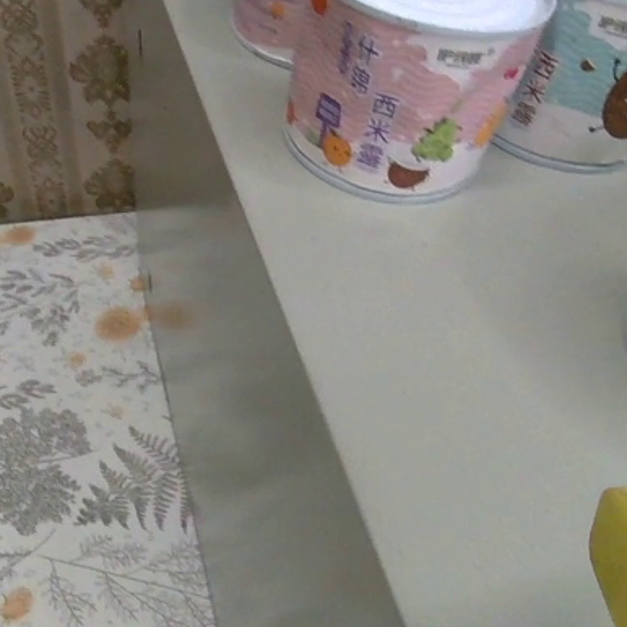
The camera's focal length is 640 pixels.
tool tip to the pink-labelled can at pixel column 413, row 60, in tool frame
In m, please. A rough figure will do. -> right: 0.04, up: 0.05, forward: 0.11
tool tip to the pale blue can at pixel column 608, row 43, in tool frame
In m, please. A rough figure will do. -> right: 0.11, up: 0.06, forward: 0.15
